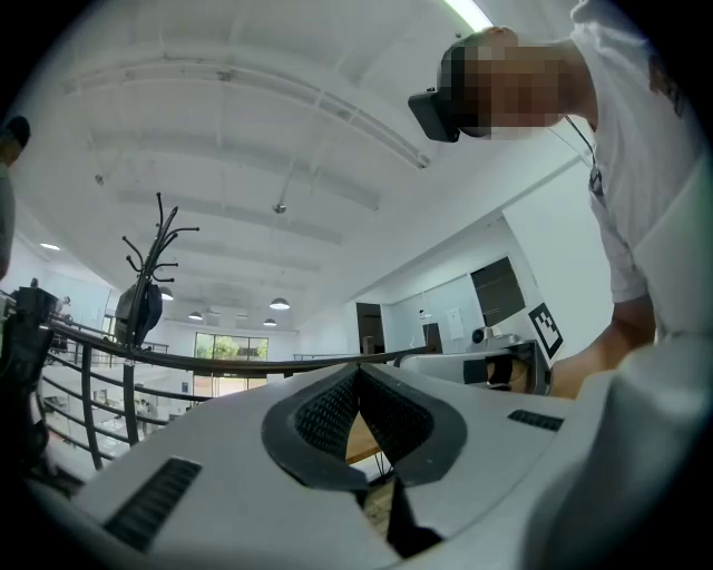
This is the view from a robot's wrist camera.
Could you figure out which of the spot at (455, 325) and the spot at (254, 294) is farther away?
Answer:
the spot at (254, 294)
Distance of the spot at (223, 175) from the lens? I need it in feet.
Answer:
approximately 7.2ft
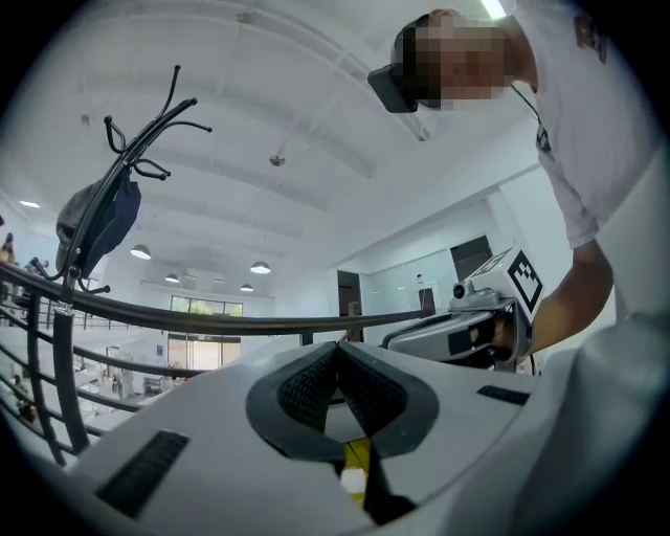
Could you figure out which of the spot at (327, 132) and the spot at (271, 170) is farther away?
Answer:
the spot at (271, 170)
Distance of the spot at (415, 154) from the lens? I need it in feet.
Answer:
approximately 7.4ft
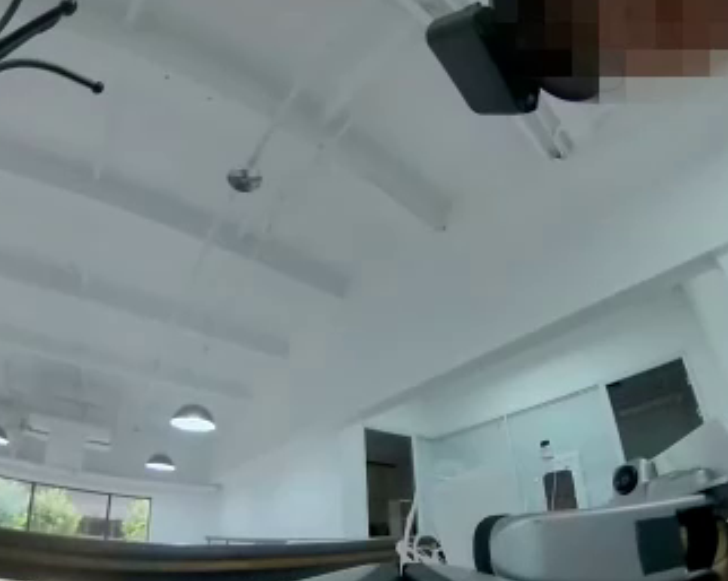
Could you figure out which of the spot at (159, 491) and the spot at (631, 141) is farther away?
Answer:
the spot at (159, 491)
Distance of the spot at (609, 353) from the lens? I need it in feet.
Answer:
approximately 11.2ft
